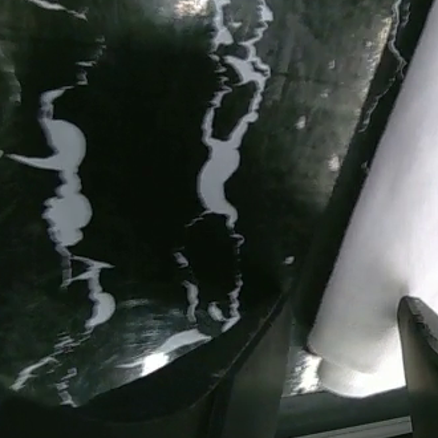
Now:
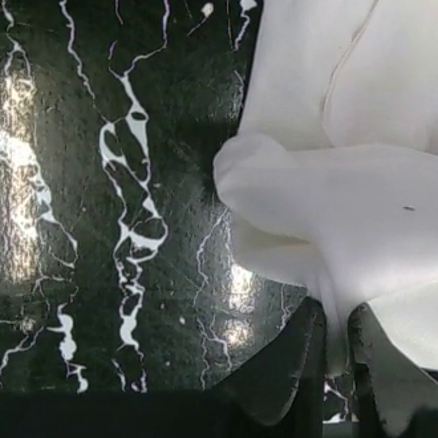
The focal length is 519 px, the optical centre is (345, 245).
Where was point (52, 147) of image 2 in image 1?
out of view
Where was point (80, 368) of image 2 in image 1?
[98, 268]
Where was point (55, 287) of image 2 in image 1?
[36, 30]
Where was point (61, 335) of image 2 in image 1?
[52, 178]
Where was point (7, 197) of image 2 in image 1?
out of view
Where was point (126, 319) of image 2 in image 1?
[218, 149]
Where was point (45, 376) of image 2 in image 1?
[8, 287]
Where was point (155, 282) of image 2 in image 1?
[297, 57]
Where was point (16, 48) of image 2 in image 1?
out of view
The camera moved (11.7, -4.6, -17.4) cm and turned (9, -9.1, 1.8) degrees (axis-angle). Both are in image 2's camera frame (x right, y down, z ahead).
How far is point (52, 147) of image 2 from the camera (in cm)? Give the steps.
Same point in image 1: out of view, so can't triangulate
Depth ~ 26.1 cm
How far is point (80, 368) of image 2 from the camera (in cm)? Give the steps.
Same point in image 1: (98, 268)
Lens distortion: small
Without the rotation = (98, 268) rotated by (-9, 9.1, -1.8) degrees = (191, 353)
Parallax in x = 191 - 80 = 111 px
Pixels from centre = 191 - 345 = -154 px
Depth = (focal length * move right - pixels from centre * move ahead) / parallax = (519 * 11.7 - (-154) * (-17.4)) / 111 = (6072.3 - 2679.6) / 111 = 3392.7 / 111 = 30.6 cm
